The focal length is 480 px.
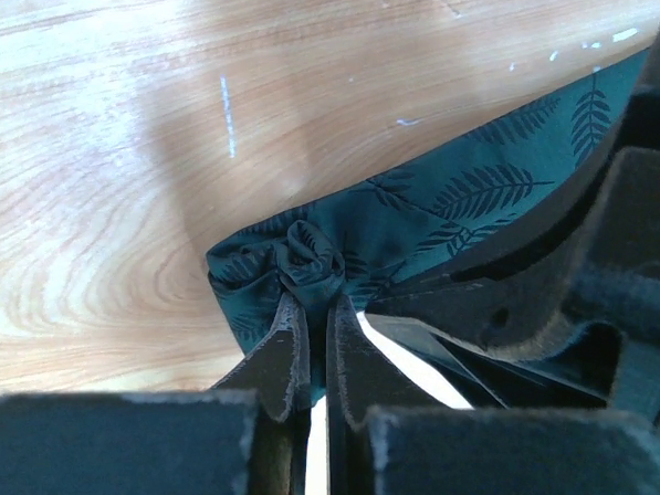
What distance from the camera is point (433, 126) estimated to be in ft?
0.508

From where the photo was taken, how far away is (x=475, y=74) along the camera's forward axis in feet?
0.495

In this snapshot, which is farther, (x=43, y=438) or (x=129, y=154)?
(x=129, y=154)

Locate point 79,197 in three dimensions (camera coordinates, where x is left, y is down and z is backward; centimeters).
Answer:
(7.3, -1.5, -13.8)

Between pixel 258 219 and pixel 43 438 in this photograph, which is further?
pixel 258 219

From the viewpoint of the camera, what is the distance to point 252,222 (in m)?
0.154

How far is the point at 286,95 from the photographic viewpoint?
0.460ft

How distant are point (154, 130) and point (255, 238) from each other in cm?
4.4

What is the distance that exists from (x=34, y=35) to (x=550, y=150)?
15.7 centimetres

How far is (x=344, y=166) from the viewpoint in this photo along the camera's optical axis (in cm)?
15.3

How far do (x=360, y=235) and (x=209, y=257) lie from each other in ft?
0.163

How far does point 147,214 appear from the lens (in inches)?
5.70

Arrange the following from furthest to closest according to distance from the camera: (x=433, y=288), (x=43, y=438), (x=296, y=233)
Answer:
1. (x=296, y=233)
2. (x=433, y=288)
3. (x=43, y=438)

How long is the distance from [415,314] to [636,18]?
12.5 centimetres

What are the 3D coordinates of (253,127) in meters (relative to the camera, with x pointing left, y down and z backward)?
(0.023, -0.036, -0.142)

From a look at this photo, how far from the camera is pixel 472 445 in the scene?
1.29 inches

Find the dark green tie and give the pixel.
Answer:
(468, 198)

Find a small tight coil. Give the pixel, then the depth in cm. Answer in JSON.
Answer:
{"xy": [311, 259], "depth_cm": 13.8}

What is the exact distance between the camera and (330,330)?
0.110 meters
